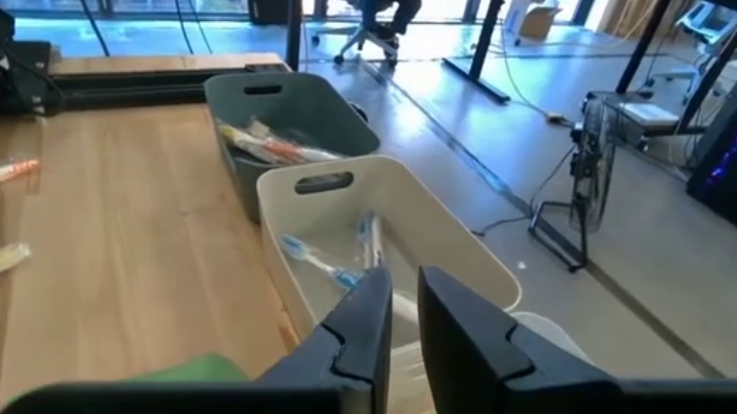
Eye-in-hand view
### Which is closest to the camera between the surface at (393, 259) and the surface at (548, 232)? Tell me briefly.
The surface at (393, 259) is in front.

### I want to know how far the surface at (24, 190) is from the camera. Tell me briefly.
Around 0.43 m.

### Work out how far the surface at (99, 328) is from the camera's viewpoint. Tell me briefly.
Roughly 0.32 m from the viewpoint.

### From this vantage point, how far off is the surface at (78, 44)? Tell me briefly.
Around 2.74 m.

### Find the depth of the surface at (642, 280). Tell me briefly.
The depth is 1.79 m.

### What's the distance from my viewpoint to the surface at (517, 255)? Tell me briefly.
1.80 m, roughly.

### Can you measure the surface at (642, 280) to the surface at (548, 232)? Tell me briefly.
It comes to 0.39 m.

